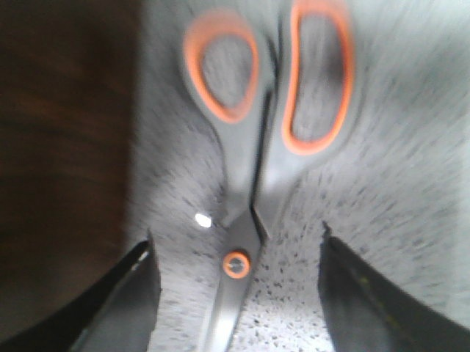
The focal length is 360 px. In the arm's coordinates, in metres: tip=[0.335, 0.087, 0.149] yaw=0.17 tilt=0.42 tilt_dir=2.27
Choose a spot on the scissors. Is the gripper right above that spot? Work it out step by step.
Scissors: pixel (245, 182)
Where the gripper would land: (259, 240)
Offset right in the image ≈ -0.005 m
Offset up in the image ≈ 0.025 m
Image right, in the arm's axes = (cos(yaw), sin(yaw)) = (cos(0.17), sin(0.17)) = (0.986, 0.169)
Image up, in the arm's axes = (-sin(yaw), cos(yaw)) = (-0.169, 0.986)
Move = offset right × image right + offset up × image up = -0.005 × (0.986, 0.169) + 0.025 × (-0.169, 0.986) = (-0.009, 0.024) m
Target = tip + move = (0.335, 0.087) + (-0.009, 0.024) = (0.326, 0.111) m
Length of the move = √((-0.009)² + 0.024²) = 0.026 m
Lined up (within 0.02 m)? 0.026 ≥ 0.02, so no
